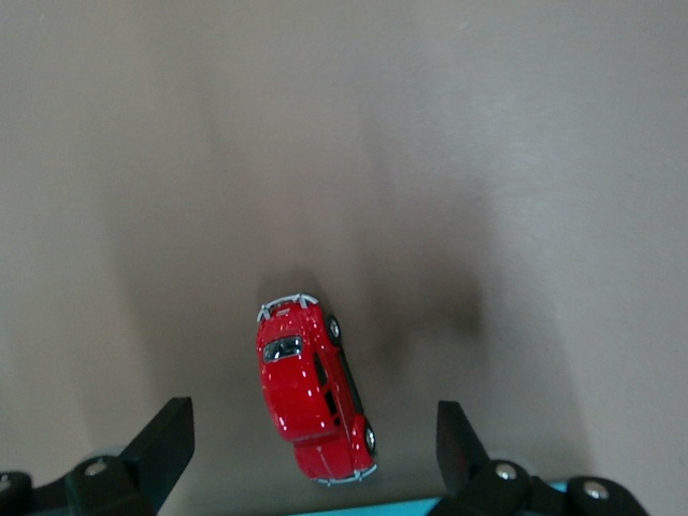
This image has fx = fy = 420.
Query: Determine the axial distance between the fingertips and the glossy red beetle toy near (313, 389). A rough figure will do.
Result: 4 centimeters.
